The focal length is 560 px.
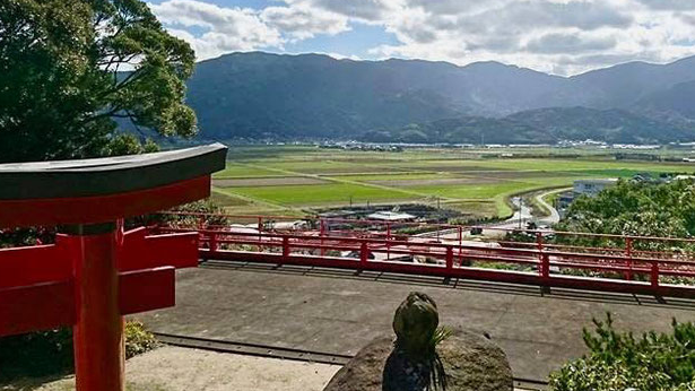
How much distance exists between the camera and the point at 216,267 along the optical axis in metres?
13.0

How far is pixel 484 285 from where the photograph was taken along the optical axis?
35.3 ft

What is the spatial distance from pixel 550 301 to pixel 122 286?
26.1 feet

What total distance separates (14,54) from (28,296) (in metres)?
6.67

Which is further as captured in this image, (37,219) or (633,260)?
(633,260)

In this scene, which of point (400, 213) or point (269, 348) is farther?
point (400, 213)

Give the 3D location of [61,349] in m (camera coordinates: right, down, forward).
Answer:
(-3.79, 2.04, 7.95)

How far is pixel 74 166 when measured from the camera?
328 cm

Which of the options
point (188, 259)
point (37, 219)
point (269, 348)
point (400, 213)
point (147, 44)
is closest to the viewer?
point (37, 219)

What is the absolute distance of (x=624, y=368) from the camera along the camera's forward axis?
11.2 ft

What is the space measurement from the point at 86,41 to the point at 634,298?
10.4 metres

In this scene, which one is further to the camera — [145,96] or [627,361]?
[145,96]

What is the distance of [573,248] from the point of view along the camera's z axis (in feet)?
35.6

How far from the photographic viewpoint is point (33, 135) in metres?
9.34

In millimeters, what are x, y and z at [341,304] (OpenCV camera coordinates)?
(-74, 1893, 9954)

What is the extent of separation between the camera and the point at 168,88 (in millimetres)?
12194

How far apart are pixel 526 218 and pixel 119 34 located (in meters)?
54.3

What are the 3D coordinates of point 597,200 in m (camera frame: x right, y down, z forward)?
(11.82, 0.24, 25.60)

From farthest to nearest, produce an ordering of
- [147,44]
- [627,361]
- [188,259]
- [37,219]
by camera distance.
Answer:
1. [147,44]
2. [188,259]
3. [627,361]
4. [37,219]

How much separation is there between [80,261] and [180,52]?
11477 mm

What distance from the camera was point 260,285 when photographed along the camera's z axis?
11.4 metres

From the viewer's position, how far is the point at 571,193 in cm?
7516

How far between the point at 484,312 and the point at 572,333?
5.01 feet
